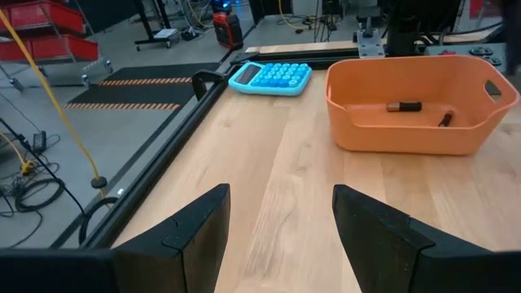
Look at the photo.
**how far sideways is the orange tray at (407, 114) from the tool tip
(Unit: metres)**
Right 0.213 metres

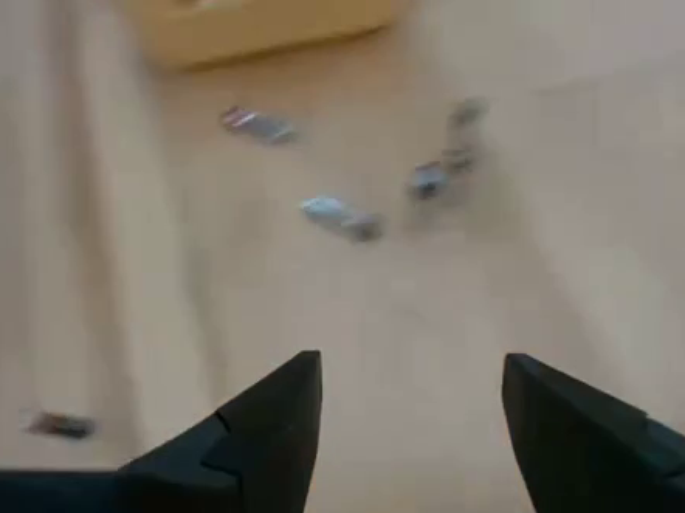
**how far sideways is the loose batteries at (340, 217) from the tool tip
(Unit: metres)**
Left 0.028 metres

